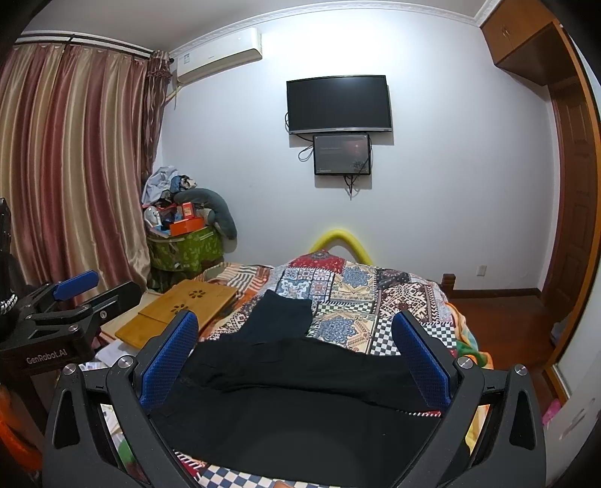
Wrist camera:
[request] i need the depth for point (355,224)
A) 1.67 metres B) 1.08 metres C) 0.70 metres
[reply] A)
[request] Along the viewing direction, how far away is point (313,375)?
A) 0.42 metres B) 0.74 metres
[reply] A)
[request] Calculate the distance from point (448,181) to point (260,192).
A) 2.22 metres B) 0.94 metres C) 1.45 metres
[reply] C)
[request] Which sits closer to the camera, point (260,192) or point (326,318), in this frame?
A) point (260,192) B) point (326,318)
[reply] B)
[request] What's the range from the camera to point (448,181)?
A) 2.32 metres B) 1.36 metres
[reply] B)
